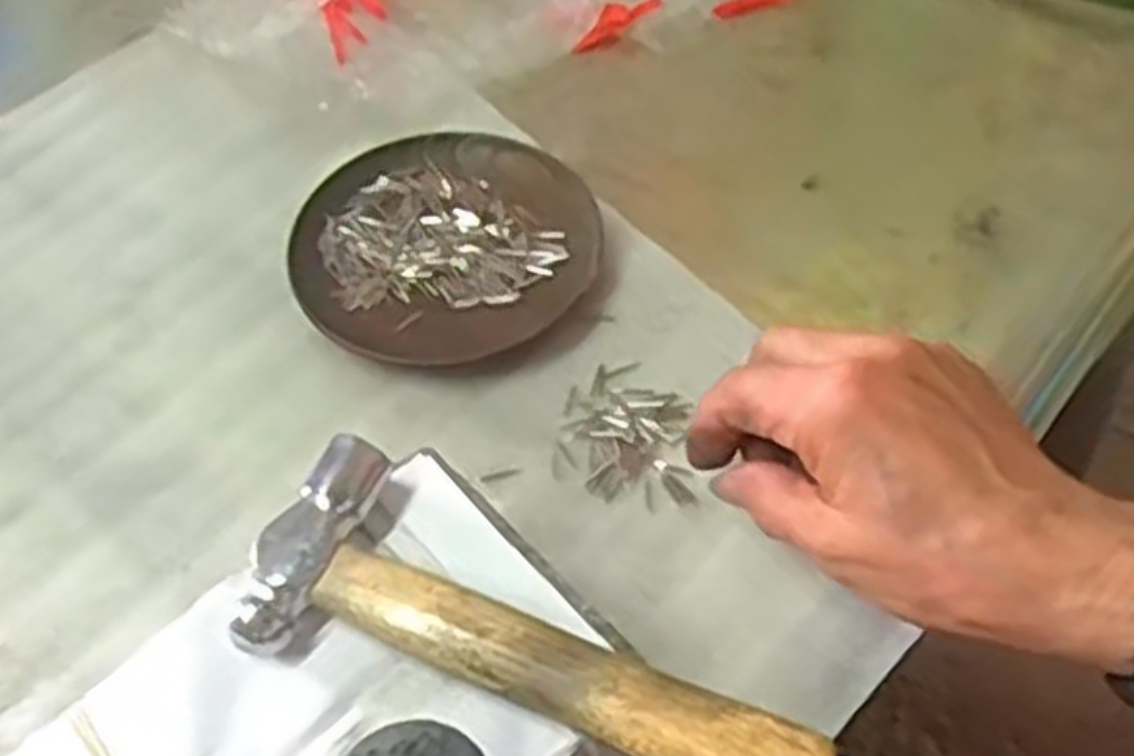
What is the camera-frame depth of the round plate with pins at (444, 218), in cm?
44.7
